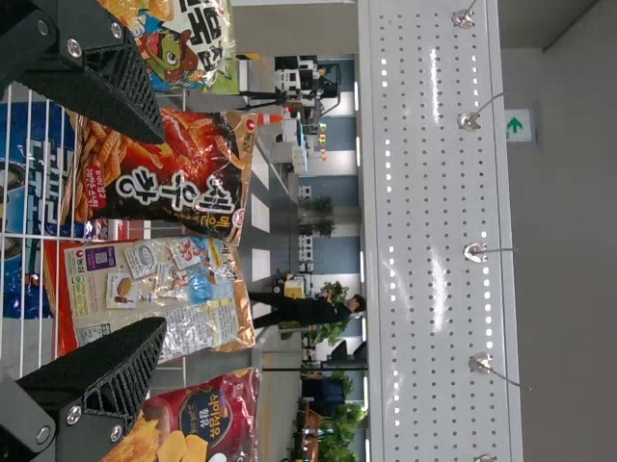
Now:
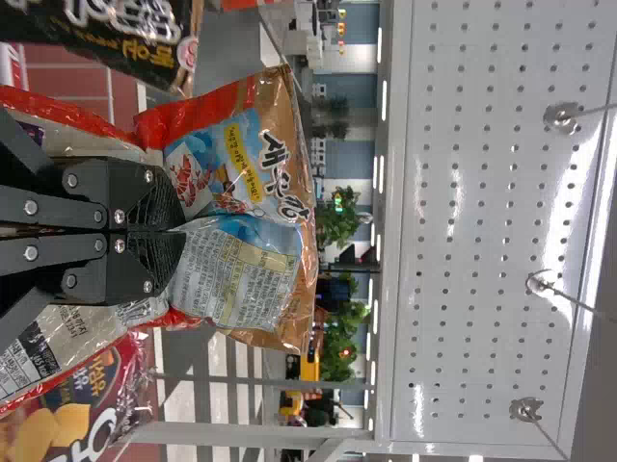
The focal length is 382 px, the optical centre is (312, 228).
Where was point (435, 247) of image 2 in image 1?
[404, 340]
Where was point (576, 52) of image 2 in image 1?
[477, 213]
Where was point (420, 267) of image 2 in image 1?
[395, 354]
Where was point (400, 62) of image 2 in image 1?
[371, 221]
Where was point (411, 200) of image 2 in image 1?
[384, 308]
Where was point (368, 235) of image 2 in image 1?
[359, 330]
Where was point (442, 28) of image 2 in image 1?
[394, 201]
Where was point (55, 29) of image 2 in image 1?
[163, 213]
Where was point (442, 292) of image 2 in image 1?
[412, 372]
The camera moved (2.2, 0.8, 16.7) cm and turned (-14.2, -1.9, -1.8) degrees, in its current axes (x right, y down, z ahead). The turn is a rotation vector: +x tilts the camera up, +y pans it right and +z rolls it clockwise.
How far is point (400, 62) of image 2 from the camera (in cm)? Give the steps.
Same point in image 1: (371, 221)
Lens distortion: small
With the camera's turn undone = (371, 221) rotated by (14.2, 1.9, 1.8) degrees = (388, 126)
Parallax in y = 126 - 62 = 64 px
Pixels from centre = 126 - 228 = -102 px
Depth = (focal length * move down - pixels from centre * move ahead) / parallax = (382 * 0.8 - (-102) * 16.7) / 64 = (305.6 - (-1703.4)) / 64 = 2009 / 64 = 31.4 cm
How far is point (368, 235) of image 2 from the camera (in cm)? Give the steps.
Same point in image 1: (359, 330)
Lens distortion: small
With the camera's turn undone = (359, 330) rotated by (14.2, 1.9, 1.8) degrees = (368, 235)
Parallax in x = 368 - 368 = 0 px, too small to triangulate
Depth by eye ≈ 744.3 cm
